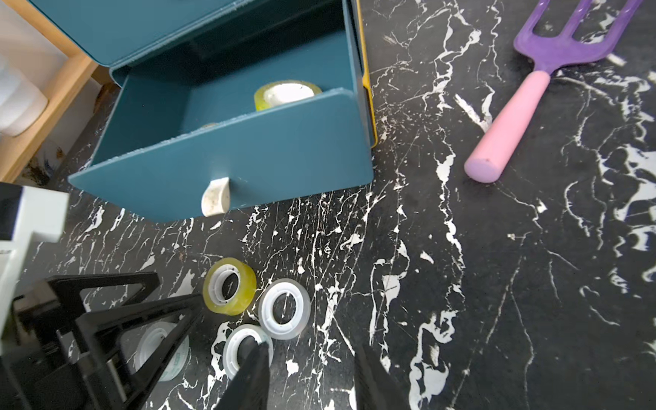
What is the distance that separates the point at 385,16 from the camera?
1.177ft

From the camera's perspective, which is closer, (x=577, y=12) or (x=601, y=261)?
(x=601, y=261)

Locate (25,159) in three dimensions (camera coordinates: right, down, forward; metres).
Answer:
(-0.505, -0.072, 0.392)

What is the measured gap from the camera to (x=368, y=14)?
37.6cm

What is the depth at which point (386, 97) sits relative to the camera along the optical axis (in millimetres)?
293

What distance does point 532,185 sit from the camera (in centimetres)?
20.8

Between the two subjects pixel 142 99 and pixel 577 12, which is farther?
pixel 577 12

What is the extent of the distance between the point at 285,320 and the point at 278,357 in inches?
1.05

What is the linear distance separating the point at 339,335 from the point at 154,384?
0.135 metres

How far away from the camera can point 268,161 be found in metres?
0.136

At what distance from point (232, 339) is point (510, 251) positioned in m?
0.228

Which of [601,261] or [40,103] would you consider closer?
[601,261]

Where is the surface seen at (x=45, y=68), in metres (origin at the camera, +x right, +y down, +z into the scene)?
(-0.623, -0.282, 0.525)

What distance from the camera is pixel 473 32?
0.296 m

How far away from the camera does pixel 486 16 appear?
30.0 centimetres

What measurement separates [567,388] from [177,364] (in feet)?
0.948

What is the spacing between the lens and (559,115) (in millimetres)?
227

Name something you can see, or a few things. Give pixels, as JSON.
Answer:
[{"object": "stored yellow-green roll", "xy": [287, 93]}]
